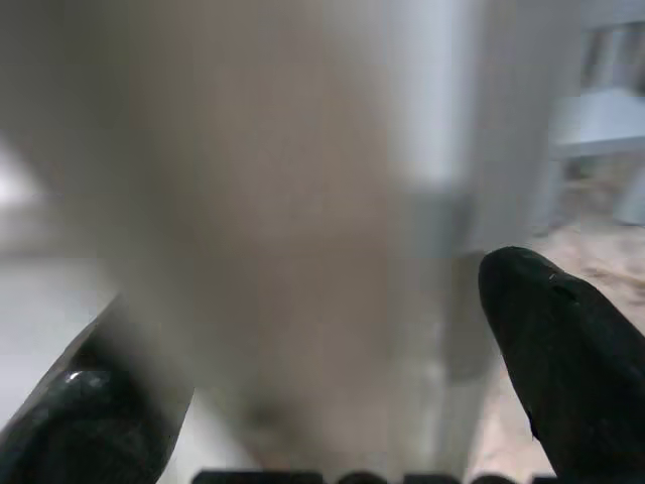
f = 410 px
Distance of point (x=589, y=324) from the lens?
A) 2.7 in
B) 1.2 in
A

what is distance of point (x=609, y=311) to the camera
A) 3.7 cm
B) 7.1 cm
B

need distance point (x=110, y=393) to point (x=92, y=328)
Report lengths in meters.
0.013 m

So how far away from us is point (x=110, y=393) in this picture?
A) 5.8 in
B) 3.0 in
B

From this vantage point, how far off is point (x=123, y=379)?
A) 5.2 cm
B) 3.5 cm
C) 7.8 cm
C

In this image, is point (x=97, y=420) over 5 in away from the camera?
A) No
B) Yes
A

